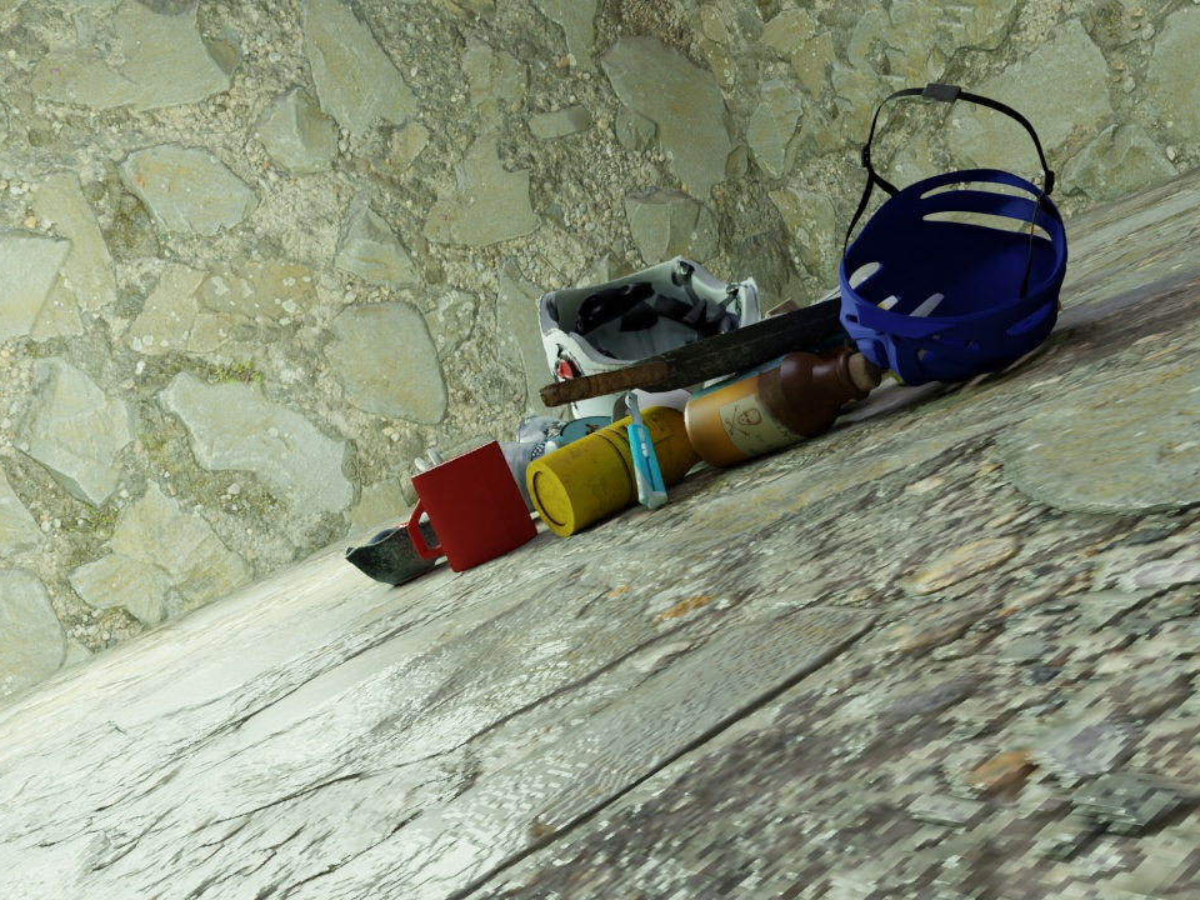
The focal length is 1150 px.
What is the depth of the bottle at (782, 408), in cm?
89.4
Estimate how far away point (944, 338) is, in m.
0.916
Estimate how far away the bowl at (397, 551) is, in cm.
118.6
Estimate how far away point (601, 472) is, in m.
0.948
